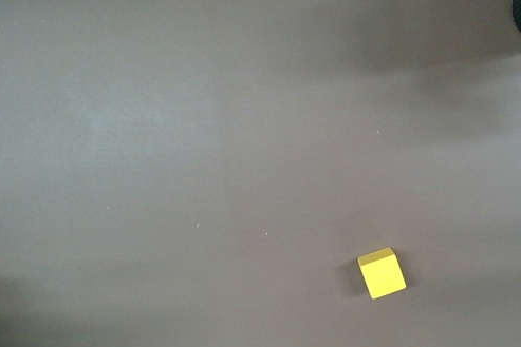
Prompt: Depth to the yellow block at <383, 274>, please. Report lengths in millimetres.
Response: Looks like 547 millimetres.

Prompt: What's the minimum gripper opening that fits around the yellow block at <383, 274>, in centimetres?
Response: About 4.8 centimetres.

